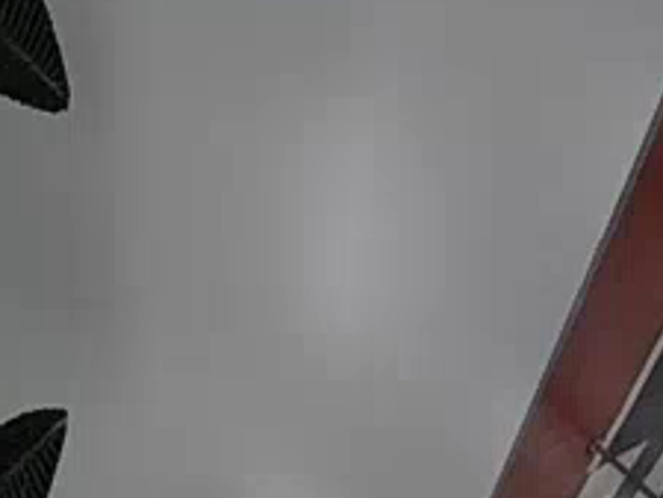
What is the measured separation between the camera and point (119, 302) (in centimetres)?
27.9

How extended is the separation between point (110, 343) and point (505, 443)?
42.5 centimetres

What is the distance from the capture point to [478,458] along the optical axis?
0.578 m

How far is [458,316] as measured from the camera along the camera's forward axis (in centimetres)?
43.4

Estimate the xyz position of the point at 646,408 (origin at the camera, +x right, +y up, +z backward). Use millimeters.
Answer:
(1625, -823, -3303)

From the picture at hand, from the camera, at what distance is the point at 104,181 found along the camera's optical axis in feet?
0.808

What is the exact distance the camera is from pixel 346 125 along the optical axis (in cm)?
29.7

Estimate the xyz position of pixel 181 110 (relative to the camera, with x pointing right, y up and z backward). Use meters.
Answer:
(-0.059, 0.054, -0.248)

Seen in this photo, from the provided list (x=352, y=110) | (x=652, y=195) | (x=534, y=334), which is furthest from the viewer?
(x=652, y=195)

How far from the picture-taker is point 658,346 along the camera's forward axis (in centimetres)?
296.0

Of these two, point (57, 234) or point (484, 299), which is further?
point (484, 299)

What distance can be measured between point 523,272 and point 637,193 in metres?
1.995

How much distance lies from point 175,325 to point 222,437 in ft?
0.320

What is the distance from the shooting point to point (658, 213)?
2363 mm

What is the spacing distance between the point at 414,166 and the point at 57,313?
0.186 meters

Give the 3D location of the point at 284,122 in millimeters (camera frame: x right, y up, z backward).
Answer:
(-21, 55, -277)

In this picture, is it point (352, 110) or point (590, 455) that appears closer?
point (352, 110)

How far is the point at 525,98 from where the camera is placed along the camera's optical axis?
35.4 centimetres

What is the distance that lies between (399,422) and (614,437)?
3245 millimetres

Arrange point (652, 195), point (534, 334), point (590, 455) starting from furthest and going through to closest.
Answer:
point (590, 455) > point (652, 195) > point (534, 334)

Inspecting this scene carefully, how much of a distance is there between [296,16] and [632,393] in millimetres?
3301

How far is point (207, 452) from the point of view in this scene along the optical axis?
366 mm
